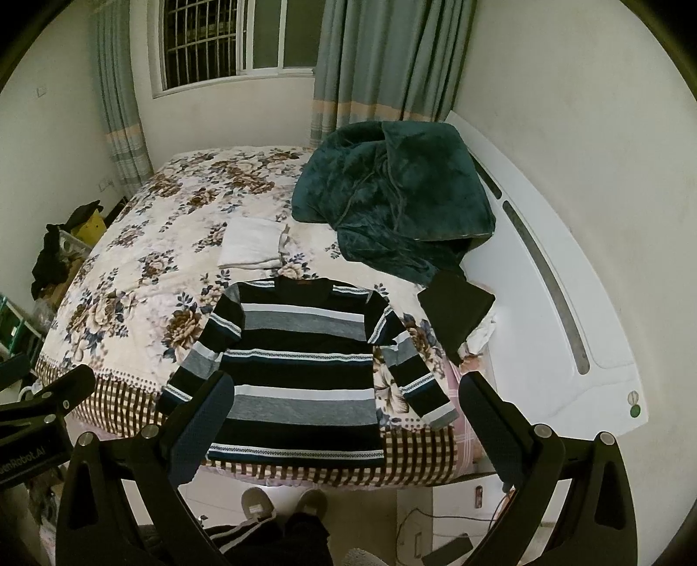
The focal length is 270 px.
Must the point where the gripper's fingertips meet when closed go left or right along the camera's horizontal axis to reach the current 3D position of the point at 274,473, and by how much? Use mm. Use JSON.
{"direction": "left", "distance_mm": 178}

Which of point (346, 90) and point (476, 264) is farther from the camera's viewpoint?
point (346, 90)

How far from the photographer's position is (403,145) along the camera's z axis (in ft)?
3.326

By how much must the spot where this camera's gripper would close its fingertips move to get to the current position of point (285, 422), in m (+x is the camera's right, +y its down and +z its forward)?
(-0.152, 0.292, 0.494)

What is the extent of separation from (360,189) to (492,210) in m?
0.554

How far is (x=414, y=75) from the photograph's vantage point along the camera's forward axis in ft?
3.903

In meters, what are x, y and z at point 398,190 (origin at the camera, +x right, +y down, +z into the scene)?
(0.218, -0.426, 1.027)

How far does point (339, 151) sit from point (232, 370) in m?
1.027

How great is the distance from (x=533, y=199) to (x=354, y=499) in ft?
4.242

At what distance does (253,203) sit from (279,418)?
0.928 m

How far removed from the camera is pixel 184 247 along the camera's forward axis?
944 millimetres

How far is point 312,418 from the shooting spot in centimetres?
63.8

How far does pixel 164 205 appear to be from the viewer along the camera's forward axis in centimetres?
110.7

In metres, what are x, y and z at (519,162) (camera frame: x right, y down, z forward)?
(0.658, -0.498, 0.763)

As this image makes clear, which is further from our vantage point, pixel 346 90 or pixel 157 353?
pixel 346 90

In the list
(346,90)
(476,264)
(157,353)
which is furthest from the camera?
(346,90)

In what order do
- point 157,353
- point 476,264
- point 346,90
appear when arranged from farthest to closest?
point 346,90
point 476,264
point 157,353

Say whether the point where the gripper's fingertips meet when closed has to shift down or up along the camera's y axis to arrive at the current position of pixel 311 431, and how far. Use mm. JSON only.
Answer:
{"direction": "down", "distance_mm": 311}

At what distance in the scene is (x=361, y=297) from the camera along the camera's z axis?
89.1cm

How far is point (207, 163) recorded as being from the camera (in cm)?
136.7

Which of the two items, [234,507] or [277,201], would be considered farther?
[277,201]

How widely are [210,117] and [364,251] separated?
163.9 cm

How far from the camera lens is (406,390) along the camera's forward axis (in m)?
0.704

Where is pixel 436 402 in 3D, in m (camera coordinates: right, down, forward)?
(0.257, 0.304, 0.681)

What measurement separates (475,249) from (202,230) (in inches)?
44.90

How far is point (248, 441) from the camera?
0.580 metres

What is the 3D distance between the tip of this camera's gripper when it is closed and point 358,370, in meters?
0.629
